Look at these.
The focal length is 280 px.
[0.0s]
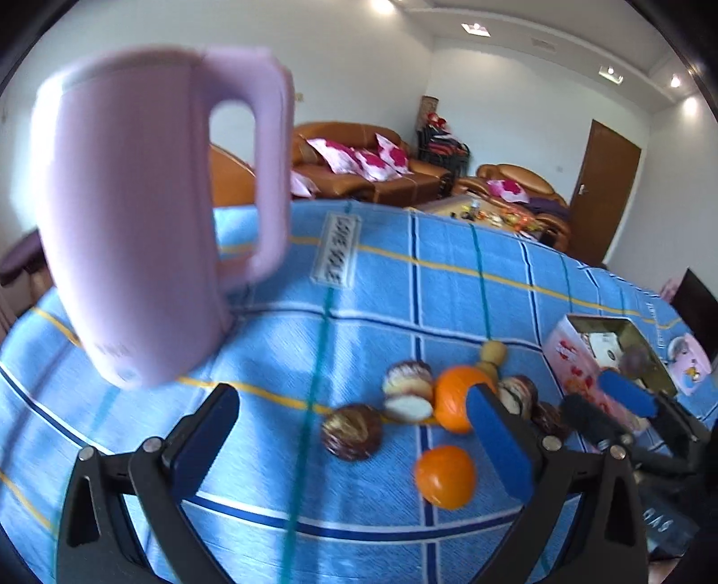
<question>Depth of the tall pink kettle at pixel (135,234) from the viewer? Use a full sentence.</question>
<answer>The camera sees the tall pink kettle at pixel (135,234) at a depth of 0.11m.</answer>
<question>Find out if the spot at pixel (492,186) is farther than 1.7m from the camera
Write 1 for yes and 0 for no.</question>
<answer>1</answer>
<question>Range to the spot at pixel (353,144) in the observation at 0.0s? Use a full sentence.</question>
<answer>The range from the camera to the spot at pixel (353,144) in the observation at 0.0s is 2.36m.</answer>
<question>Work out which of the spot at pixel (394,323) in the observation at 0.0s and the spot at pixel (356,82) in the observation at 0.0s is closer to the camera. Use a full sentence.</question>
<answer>Looking at the spot at pixel (394,323) in the observation at 0.0s and the spot at pixel (356,82) in the observation at 0.0s, what sits nearer the lens is the spot at pixel (394,323) in the observation at 0.0s.</answer>
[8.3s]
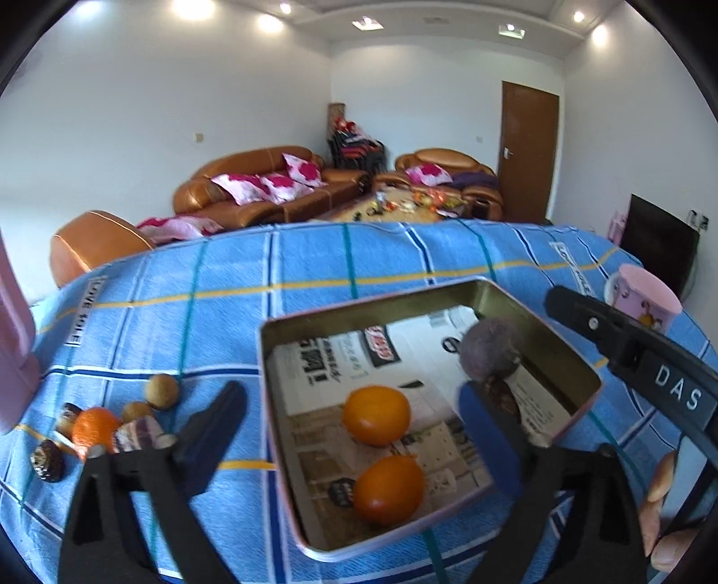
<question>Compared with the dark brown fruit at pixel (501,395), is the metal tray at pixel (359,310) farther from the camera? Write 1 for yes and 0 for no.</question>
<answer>1</answer>
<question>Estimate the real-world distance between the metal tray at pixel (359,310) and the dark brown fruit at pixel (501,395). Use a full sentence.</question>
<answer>The metal tray at pixel (359,310) and the dark brown fruit at pixel (501,395) are 0.12m apart.</answer>
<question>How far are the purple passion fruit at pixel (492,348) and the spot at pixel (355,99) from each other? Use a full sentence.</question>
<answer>Measured point to point, the purple passion fruit at pixel (492,348) and the spot at pixel (355,99) are 4.54m apart.</answer>
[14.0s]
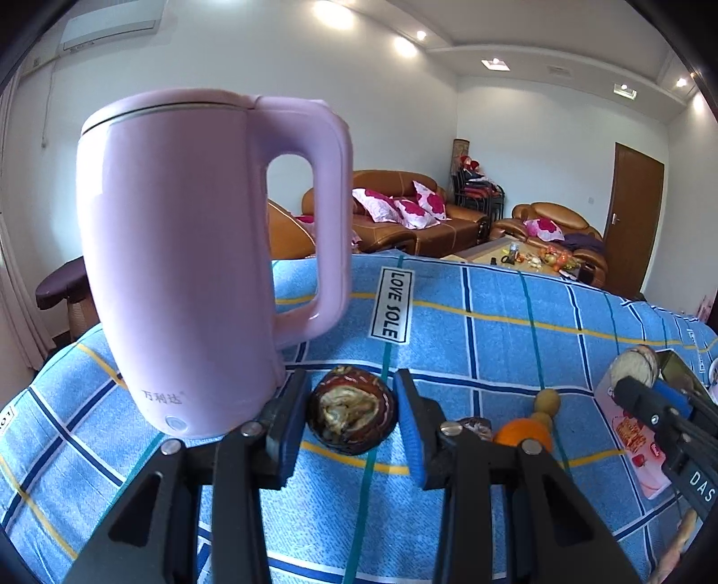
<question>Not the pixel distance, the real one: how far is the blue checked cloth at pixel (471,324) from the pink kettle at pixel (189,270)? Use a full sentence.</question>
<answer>Going straight from the blue checked cloth at pixel (471,324) to the pink kettle at pixel (189,270) covers 0.24m.</answer>
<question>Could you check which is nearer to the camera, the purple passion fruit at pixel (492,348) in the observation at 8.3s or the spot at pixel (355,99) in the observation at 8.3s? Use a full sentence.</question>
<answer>Out of the purple passion fruit at pixel (492,348) in the observation at 8.3s and the spot at pixel (355,99) in the observation at 8.3s, closest to the camera is the purple passion fruit at pixel (492,348) in the observation at 8.3s.</answer>
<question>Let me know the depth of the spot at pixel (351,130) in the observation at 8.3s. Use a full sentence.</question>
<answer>From where the picture was taken, the spot at pixel (351,130) in the observation at 8.3s is about 3.34m away.</answer>
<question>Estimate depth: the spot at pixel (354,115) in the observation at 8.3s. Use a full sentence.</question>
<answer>In camera coordinates, the spot at pixel (354,115) in the observation at 8.3s has a depth of 3.50m.</answer>
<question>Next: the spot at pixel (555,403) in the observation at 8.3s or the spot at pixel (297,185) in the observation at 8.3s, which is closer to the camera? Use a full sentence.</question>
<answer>Comparing the spot at pixel (555,403) in the observation at 8.3s with the spot at pixel (297,185) in the observation at 8.3s, the nearer to the camera is the spot at pixel (555,403) in the observation at 8.3s.</answer>
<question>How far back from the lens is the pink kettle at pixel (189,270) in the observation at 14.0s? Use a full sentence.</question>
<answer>Measured from the camera, the pink kettle at pixel (189,270) in the observation at 14.0s is 0.12m away.</answer>
